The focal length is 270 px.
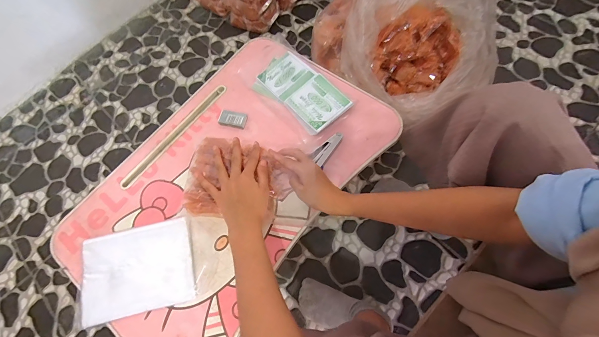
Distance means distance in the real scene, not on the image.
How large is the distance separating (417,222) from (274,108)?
331 mm

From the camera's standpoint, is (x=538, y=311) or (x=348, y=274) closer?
(x=538, y=311)

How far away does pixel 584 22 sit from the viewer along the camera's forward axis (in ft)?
2.535

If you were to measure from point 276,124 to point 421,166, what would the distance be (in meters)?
0.301

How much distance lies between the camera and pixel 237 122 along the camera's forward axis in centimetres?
53.1

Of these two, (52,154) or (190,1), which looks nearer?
(52,154)

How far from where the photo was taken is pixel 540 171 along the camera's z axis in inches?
12.87

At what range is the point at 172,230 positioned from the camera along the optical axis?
453mm

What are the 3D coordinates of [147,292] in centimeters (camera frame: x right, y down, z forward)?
(-24.1, 19.5, 42.8)

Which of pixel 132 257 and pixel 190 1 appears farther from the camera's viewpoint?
pixel 190 1

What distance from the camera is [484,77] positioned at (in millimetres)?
607

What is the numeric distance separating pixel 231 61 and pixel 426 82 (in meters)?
0.475

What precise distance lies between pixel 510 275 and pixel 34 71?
1375 mm

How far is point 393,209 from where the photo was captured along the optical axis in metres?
0.367

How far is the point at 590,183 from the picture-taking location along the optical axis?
238 mm

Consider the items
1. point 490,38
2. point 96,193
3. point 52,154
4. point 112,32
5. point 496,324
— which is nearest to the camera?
point 496,324

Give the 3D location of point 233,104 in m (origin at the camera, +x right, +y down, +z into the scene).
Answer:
(-0.135, -0.131, 0.551)

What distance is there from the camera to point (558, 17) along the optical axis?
2.622 feet

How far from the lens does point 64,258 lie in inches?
18.22

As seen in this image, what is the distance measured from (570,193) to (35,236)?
108.8cm

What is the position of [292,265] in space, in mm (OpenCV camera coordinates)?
(-16, 238, 667)

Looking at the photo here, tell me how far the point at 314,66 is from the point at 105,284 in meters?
0.543

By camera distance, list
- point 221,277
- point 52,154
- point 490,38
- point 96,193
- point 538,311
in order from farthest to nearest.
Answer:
point 52,154, point 490,38, point 96,193, point 221,277, point 538,311
